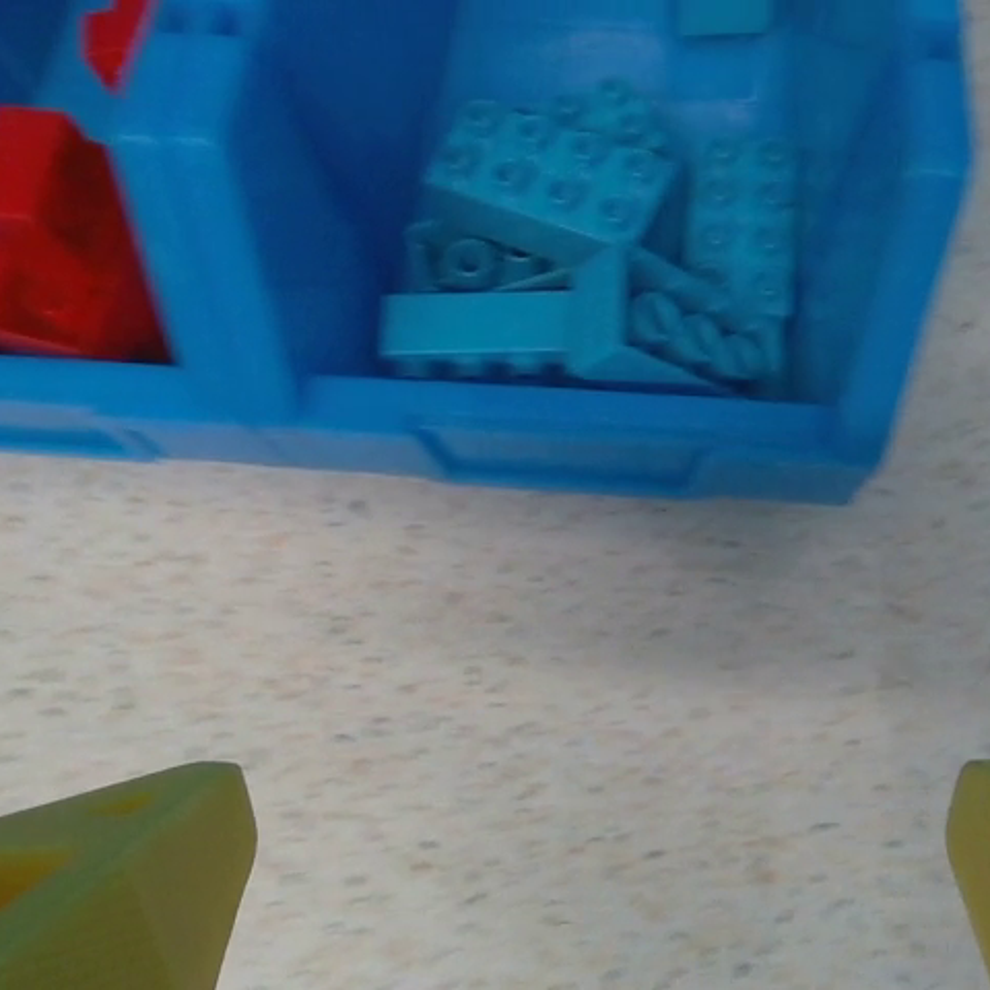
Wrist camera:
Find how much the light blue bricks located at (584, 248) is above or below the end effector axis, per the wrist camera. I need it in metres.
Estimate: 0.036m up.
How far do I need to slide sideways to line up with the light blue bricks located at (584, 248)? I need it in metres.
0.003m to the left, approximately.
Estimate how much forward motion is left before the fingertips draw even with the light blue bricks located at (584, 248). I need it in metres.
About 0.166m.
